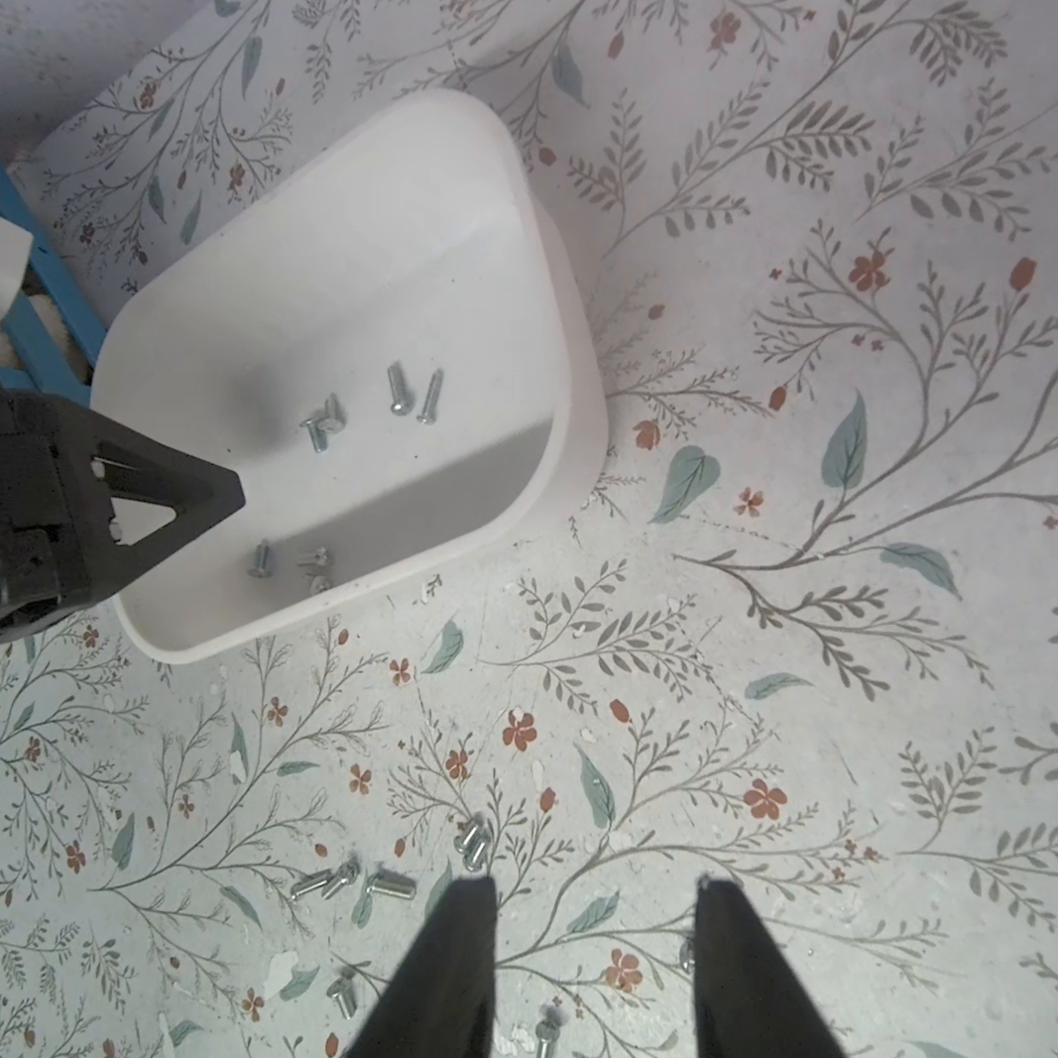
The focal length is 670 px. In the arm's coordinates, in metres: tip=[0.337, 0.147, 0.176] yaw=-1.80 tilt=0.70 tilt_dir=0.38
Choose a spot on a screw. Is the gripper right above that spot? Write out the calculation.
Screw: at (397, 378)
Going straight down, the gripper lands at: (788, 732)
Offset right in the image ≈ -0.180 m
Offset up in the image ≈ 0.144 m
Image right, in the arm's axes = (cos(yaw), sin(yaw)) = (cos(-1.80), sin(-1.80)) = (-0.227, -0.974)
Image up, in the arm's axes = (-sin(yaw), cos(yaw)) = (0.974, -0.227)
Move = offset right × image right + offset up × image up = -0.180 × (-0.227, -0.974) + 0.144 × (0.974, -0.227) = (0.181, 0.143) m
Target = tip + move = (0.337, 0.147) + (0.181, 0.143) = (0.518, 0.290) m
Distance to move = √(0.181² + 0.143²) = 0.231 m
Lined up (within 0.02 m)? 0.231 ≥ 0.02, so no
